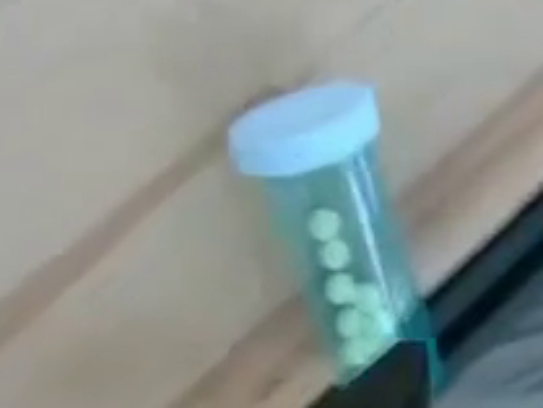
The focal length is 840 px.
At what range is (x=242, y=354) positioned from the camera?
7.22 inches

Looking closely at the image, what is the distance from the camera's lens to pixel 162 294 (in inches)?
6.96

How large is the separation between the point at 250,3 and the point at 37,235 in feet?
0.19

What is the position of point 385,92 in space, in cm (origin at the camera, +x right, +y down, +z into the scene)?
(2.3, -2.2, 16.9)

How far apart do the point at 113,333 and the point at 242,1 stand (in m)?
0.07

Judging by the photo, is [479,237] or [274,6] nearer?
[274,6]

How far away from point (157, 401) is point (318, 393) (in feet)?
0.11

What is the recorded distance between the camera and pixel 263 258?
0.18m

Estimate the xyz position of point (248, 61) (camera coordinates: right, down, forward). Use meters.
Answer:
(-0.004, -0.027, 0.164)

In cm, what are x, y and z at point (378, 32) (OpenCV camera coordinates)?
(2.1, -3.3, 16.5)

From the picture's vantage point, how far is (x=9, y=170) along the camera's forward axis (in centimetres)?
16.5

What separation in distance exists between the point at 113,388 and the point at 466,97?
94mm

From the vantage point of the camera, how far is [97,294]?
0.574 feet

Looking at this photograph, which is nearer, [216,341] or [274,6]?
[274,6]

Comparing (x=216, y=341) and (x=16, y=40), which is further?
(x=216, y=341)

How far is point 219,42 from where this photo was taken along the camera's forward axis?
0.532 ft

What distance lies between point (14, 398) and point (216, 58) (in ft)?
0.26

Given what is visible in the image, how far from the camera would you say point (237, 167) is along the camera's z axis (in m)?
0.17

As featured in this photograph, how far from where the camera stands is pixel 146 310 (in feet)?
0.58

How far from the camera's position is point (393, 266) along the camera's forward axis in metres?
0.17

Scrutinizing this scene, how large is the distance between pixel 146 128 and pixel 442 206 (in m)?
0.06
